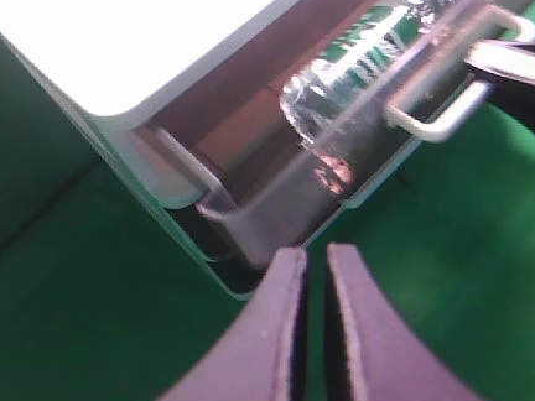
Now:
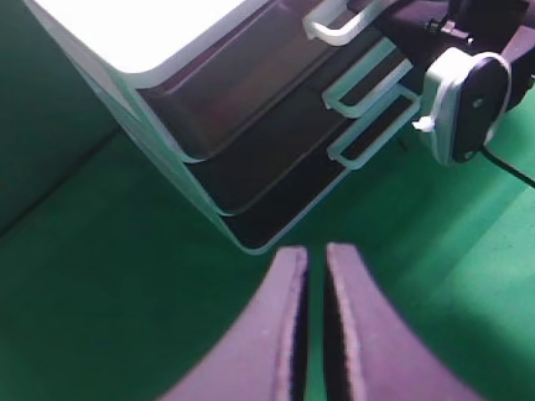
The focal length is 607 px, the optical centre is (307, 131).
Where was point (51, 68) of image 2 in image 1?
[24, 97]
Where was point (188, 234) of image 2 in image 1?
[172, 277]
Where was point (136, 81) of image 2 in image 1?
[110, 123]
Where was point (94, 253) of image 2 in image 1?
[69, 297]
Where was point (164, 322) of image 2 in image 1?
[143, 376]
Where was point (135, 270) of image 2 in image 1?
[113, 317]
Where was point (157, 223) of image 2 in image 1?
[139, 264]
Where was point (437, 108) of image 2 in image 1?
moved
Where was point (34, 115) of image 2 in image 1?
[5, 148]
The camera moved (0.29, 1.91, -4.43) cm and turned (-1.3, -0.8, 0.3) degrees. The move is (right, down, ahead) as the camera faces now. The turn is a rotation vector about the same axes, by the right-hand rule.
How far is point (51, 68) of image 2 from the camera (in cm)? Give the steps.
In image 1: (24, 97)
Lens distortion: small
With the camera's turn undone = (24, 97) rotated by (1.3, 0.8, -0.3) degrees = (34, 85)
Shift in x = 34 − 51 = -17 px
Pixels from centre = 34 − 307 = -273 px
Depth = (focal length × move right − pixels from centre × move ahead) / shift = (607 × 0.29 − (-273) × (-4.43)) / (-17) = (176.03 − 1209.39) / (-17) = -1033.36 / (-17) = 60.8 cm
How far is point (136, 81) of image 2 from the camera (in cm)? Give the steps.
In image 1: (110, 123)
Lens distortion: small
With the camera's turn undone = (110, 123) rotated by (1.3, 0.8, -0.3) degrees = (119, 110)
Shift in y = 110 − 81 = 29 px
Pixels from centre = 110 − 131 = -21 px
Depth = (focal length × move down − pixels from centre × move ahead) / shift = (607 × 1.91 − (-21) × (-4.43)) / 29 = (1159.37 − 93.03) / 29 = 1066.34 / 29 = 36.8 cm
